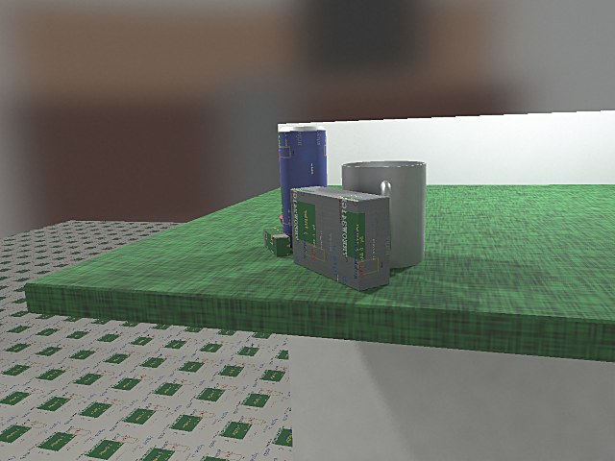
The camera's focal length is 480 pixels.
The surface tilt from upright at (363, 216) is 0 deg.
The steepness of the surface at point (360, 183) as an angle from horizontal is 90 deg.
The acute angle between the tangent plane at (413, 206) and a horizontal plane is 90 deg.
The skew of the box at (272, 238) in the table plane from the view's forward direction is 19 deg.
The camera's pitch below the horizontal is 12 deg.
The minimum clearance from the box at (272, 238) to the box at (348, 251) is 2.8 centimetres.
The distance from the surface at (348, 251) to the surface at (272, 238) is 14.1 centimetres.
